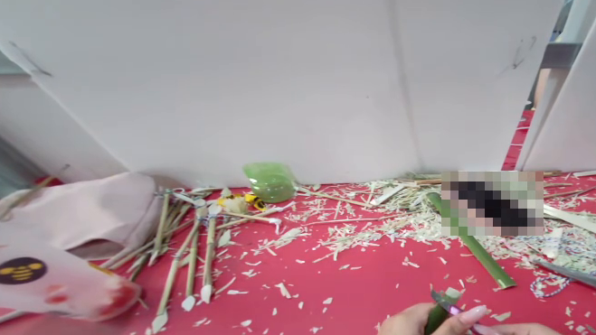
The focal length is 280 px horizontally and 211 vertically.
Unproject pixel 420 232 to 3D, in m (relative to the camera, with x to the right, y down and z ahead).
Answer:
(0.165, 0.117, 0.373)

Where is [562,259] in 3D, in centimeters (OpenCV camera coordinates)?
(31.5, 13.9, 24.9)

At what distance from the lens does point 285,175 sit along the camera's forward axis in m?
0.553

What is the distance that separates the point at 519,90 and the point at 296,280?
0.472 metres

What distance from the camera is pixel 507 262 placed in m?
0.274

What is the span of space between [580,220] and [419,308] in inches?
13.31

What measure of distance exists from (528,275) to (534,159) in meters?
0.344

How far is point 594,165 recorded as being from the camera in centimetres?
43.3

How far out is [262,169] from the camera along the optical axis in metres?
0.542

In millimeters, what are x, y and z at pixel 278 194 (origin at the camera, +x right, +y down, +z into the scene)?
(-35, 65, 555)

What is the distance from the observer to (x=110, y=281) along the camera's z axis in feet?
1.166

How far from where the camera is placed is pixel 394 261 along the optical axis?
12.97 inches

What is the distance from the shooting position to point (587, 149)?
1.353 feet

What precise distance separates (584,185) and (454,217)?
27.5 cm

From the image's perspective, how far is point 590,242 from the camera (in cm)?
26.2

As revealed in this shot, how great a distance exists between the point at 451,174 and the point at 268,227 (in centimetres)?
32.0

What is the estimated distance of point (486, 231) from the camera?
1.189ft
